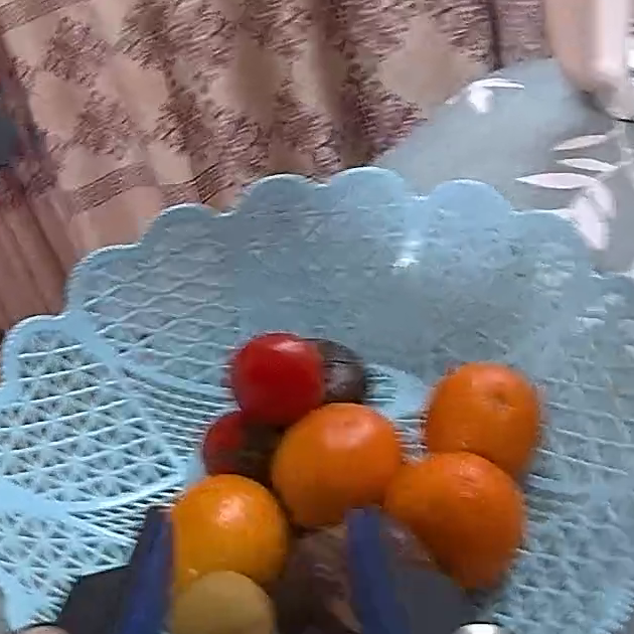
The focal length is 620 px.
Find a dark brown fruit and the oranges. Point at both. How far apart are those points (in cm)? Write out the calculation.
Dark brown fruit: at (328, 608), depth ≈ 13.3 cm
Oranges: at (335, 462), depth ≈ 17.4 cm
Offset in the image plane ≈ 2.8 cm
Depth offset = 17.4 - 13.3 = 4.1 cm
Total distance = √(offset in the image plane² + depth offset²) = √(2.8² + 4.1²) = 5.0 cm
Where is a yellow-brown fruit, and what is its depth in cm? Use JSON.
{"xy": [224, 630], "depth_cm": 13.6}
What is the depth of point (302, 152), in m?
0.801
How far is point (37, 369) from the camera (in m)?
0.212
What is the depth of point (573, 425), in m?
0.181
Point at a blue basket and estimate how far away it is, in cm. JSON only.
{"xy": [107, 397], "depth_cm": 22.9}
